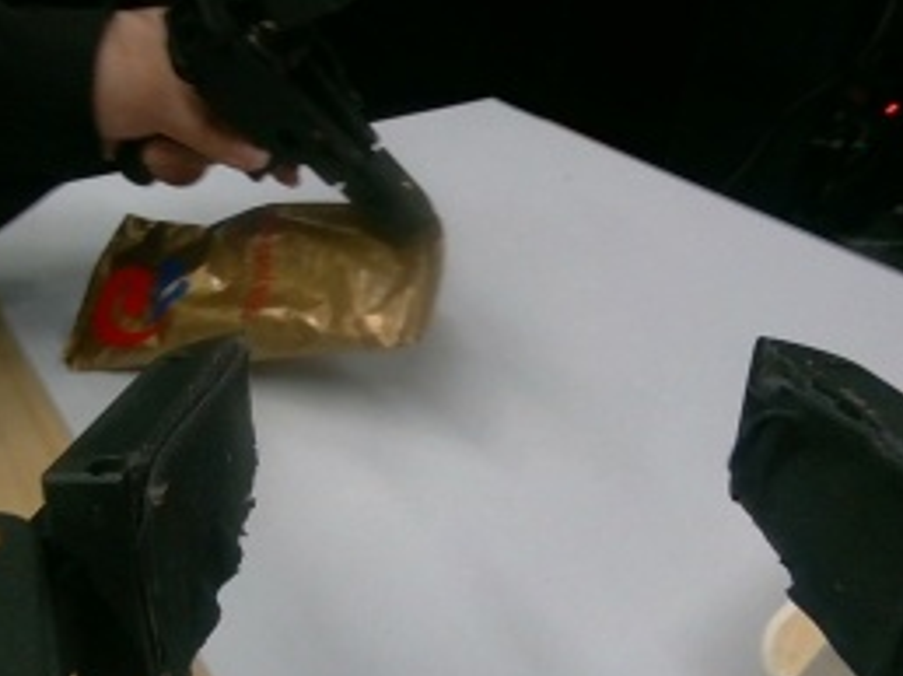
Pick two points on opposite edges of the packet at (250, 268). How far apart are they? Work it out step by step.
True size ≈ 7.2 cm
Opposite edges: (247, 213), (257, 359)
Size in pixels = √((257 − 247)² + (359 − 213)²) = 146 px
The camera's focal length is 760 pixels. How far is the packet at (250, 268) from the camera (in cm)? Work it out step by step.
Depth = focal length × true size / size in pixels = 760 × 7.2 / 146 = 37.5 cm
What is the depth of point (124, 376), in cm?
38.3
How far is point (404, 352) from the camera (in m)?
0.41
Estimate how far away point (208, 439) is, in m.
0.08
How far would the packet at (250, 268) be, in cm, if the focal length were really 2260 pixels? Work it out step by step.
Depth = focal length × true size / size in pixels = 2260 × 7.2 / 146 = 111.5 cm
